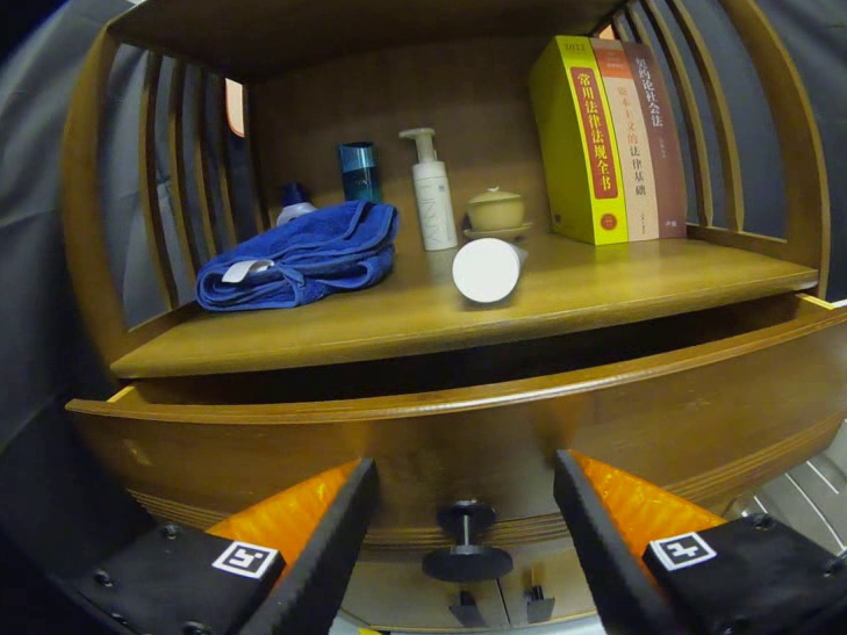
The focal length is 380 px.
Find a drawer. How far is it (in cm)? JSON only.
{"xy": [700, 396], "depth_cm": 13.2}
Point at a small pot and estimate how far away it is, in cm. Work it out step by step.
Location: (497, 208)
Edge pixels: (467, 211), (524, 206)
Span in the image = sqrt((524 - 467)^2 + (211 - 206)^2) = 57 px
True span: about 7.0 cm
Distance = focal length * true span / span in the image = 380 * 7.0 / 57 = 46.7 cm
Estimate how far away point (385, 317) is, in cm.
23.4
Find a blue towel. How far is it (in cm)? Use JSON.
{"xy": [328, 251], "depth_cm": 30.0}
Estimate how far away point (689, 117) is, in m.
0.29
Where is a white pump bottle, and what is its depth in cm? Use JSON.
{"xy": [431, 181], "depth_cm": 46.3}
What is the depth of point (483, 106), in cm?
46.8
